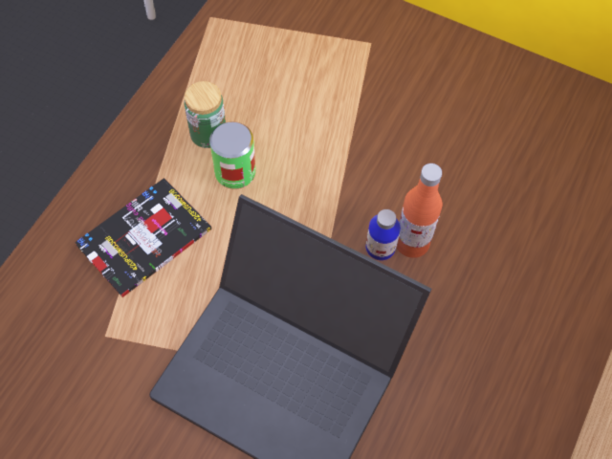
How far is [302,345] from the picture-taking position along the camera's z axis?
1352mm

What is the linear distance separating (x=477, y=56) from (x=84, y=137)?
4.524 feet

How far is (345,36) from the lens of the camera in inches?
65.70

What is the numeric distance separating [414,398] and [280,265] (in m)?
0.299

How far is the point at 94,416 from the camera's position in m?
1.308

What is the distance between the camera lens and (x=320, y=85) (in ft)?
5.285

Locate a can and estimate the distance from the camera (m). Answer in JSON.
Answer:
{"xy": [233, 155], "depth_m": 1.405}

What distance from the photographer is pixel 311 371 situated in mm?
1332

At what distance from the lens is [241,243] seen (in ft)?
4.344

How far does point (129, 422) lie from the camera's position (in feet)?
4.281

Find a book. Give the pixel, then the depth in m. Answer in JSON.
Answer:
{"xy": [142, 236], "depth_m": 1.442}

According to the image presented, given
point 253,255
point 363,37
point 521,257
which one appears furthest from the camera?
point 363,37

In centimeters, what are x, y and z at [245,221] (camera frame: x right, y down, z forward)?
(-9.4, -1.3, 129.6)

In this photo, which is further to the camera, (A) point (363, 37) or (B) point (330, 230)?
(A) point (363, 37)

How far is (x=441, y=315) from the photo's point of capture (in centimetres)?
139.5

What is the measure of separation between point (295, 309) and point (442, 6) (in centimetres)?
72.1

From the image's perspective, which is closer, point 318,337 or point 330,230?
point 318,337

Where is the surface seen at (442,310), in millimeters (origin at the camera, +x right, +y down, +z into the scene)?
(227, 134, 1399)

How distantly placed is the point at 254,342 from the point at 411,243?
1.005 feet
